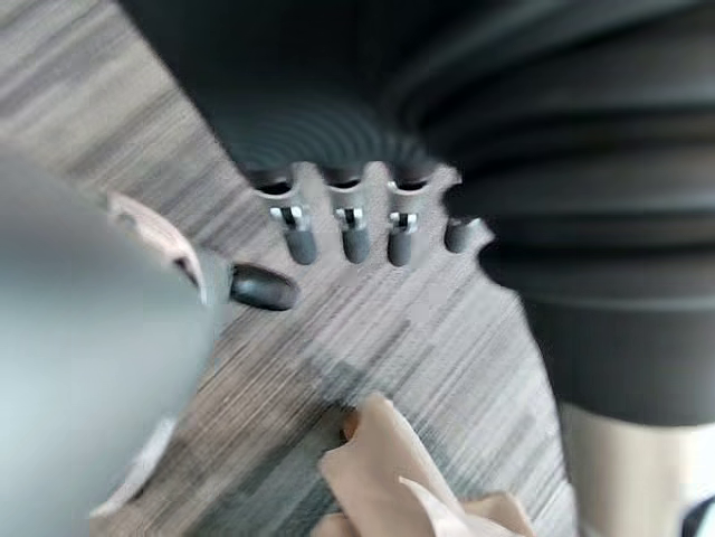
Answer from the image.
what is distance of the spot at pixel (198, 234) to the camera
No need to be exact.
roughly 53 centimeters

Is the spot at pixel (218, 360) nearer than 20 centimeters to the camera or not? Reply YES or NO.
NO

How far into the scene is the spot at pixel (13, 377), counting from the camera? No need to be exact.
roughly 8 centimeters

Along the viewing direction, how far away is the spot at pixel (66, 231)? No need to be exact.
roughly 11 centimeters

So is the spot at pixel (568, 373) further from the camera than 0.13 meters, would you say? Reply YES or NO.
NO

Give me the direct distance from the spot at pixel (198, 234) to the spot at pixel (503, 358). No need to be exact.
roughly 62 centimeters

